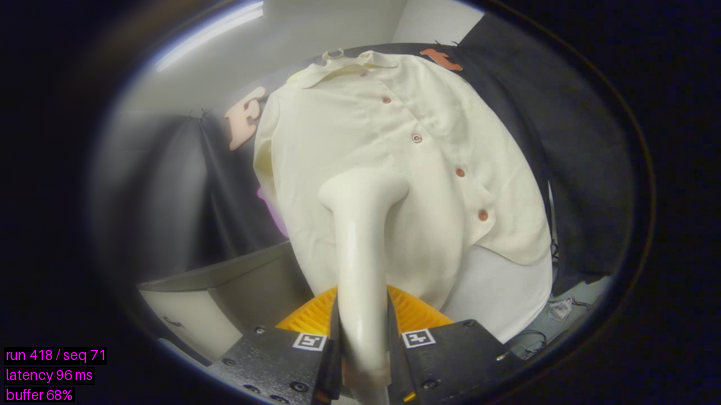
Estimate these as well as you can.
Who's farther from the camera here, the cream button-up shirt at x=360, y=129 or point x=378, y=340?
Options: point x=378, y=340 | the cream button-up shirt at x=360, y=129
the cream button-up shirt at x=360, y=129

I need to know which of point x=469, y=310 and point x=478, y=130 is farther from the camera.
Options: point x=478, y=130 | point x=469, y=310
point x=478, y=130

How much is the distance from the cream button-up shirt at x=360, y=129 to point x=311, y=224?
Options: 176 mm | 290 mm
176 mm

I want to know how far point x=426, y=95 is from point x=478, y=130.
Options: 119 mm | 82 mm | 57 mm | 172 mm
119 mm

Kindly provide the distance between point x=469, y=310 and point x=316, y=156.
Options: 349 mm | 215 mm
349 mm

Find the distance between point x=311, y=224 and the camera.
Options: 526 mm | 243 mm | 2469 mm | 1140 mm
243 mm

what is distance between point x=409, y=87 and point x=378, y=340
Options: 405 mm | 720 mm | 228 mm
405 mm

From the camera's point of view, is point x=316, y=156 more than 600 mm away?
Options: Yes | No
No

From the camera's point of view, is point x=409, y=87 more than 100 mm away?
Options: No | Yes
Yes

